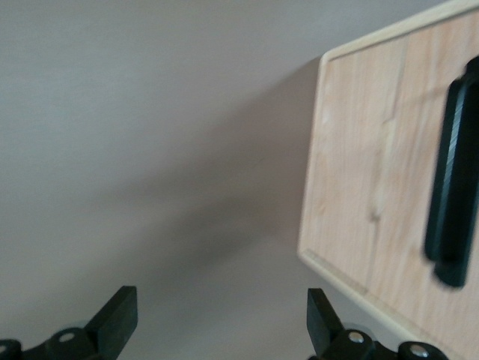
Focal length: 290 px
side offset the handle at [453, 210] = right 19.8 cm
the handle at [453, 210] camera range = 25.2 cm
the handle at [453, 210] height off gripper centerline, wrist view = up 1.4 cm
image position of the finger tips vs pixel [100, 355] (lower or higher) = higher
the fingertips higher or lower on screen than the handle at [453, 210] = lower
